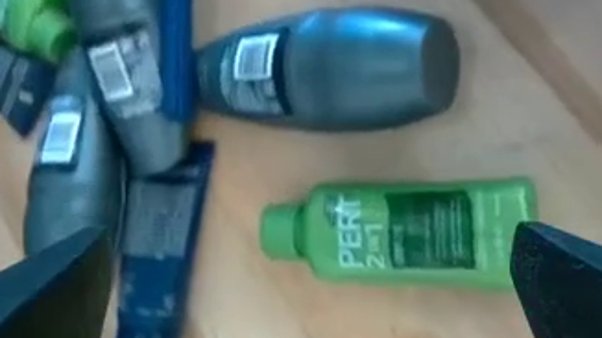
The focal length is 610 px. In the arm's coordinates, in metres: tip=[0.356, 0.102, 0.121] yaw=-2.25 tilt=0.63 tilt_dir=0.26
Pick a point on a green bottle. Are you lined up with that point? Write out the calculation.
Green bottle: at (401, 228)
Going straight down, the gripper lands at: (461, 213)
Error right in the picture ≈ -0.019 m
Error up in the picture ≈ -0.005 m
Picture right, in the arm's axes = (cos(yaw), sin(yaw)) = (cos(-2.25), sin(-2.25)) = (-0.628, -0.778)
Picture up, in the arm's axes = (-sin(yaw), cos(yaw)) = (0.778, -0.628)
Move = error right × picture right + error up × picture up = -0.019 × (-0.628, -0.778) + (-0.005) × (0.778, -0.628) = (0.008, 0.018) m
New position = tip + move = (0.356, 0.102) + (0.008, 0.018) = (0.364, 0.120) m
Distance to move = √(0.008² + 0.018²) = 0.01970 m
Lined up (within 0.02 m)? 0.01970 < 0.02, so yes
